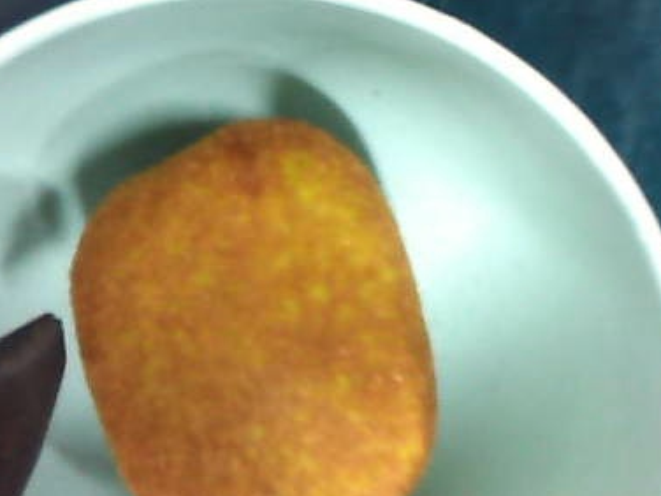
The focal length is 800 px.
### If the teal-green bowl at 559,229 moves right, does it get farther from the gripper?
1) No
2) Yes
2

### what side of the gripper is the orange-brown fruit on, horizontally speaking, in this image?
1) left
2) right
1

### With respect to the image's vertical axis, is the teal-green bowl at 559,229 displaced down or up from the orange-brown fruit?
1) up
2) down
1

